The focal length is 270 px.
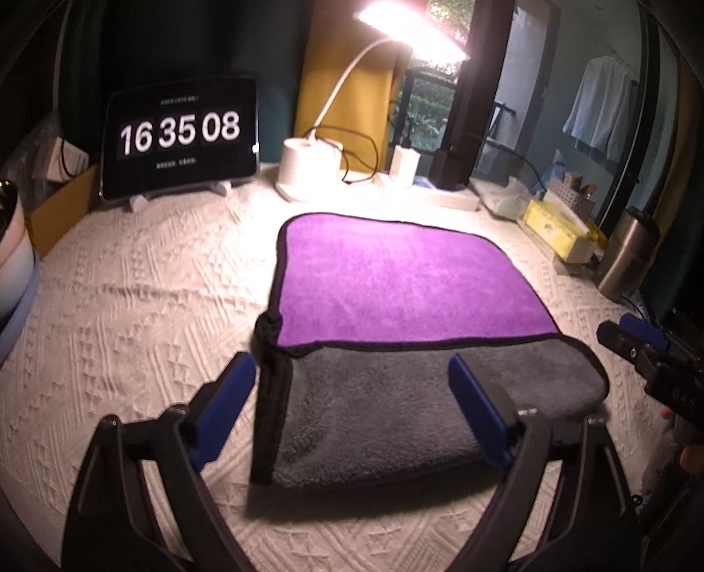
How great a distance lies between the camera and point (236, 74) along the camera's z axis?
0.993 feet

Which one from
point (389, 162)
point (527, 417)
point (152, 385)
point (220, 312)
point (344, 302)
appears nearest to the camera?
point (527, 417)

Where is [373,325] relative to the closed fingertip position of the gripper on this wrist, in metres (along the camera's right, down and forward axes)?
(0.018, -0.003, 0.073)

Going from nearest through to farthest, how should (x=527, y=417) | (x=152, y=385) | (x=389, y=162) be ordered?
(x=527, y=417) < (x=152, y=385) < (x=389, y=162)

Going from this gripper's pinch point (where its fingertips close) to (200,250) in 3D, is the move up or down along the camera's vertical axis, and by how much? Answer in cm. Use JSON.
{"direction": "up", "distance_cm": 6.8}

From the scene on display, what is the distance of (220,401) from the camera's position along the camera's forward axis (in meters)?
0.078

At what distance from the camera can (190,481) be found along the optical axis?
0.042m

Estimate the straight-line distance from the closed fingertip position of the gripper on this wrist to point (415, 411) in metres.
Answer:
0.056

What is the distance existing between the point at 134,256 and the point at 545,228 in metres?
0.572

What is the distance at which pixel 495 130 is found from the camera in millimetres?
1898

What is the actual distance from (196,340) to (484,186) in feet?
1.811

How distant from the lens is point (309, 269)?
0.243 m

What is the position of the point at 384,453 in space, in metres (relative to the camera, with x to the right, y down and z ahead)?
(0.018, 0.086, 0.116)

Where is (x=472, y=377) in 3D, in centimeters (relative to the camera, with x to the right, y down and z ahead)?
(4.6, 3.5, 8.8)

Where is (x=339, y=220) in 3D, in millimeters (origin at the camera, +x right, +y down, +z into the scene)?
(-12, -77, 321)

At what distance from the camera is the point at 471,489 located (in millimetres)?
118

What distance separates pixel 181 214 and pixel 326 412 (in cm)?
28.6

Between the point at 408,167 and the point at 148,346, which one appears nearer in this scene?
the point at 148,346

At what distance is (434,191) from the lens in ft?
1.377

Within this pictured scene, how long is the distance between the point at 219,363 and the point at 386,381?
0.110 meters

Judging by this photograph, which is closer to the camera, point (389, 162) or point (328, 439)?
point (328, 439)

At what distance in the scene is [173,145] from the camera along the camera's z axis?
0.940ft

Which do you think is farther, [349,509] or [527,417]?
[349,509]

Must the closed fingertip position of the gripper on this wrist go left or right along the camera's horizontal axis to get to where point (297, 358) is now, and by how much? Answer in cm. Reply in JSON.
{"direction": "left", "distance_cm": 3.3}

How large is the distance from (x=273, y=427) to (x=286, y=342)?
6.8 centimetres

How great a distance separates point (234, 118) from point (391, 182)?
26.8cm

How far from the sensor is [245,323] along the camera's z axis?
0.619 ft
